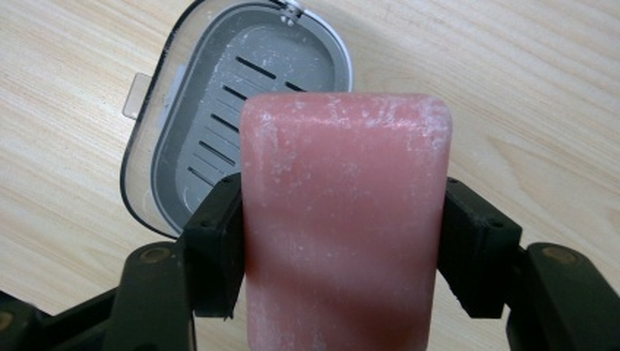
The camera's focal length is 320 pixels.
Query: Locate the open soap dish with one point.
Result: column 220, row 125
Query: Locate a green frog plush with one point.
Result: I can't see the green frog plush here.
